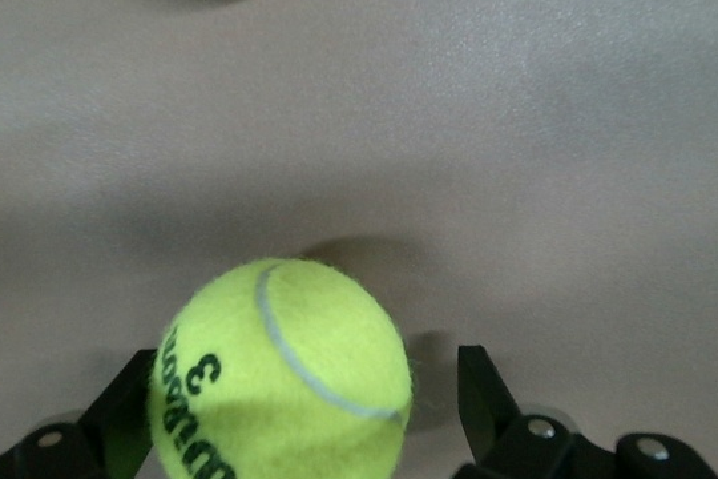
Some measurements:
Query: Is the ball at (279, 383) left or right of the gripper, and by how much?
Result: Left 0.004 metres.
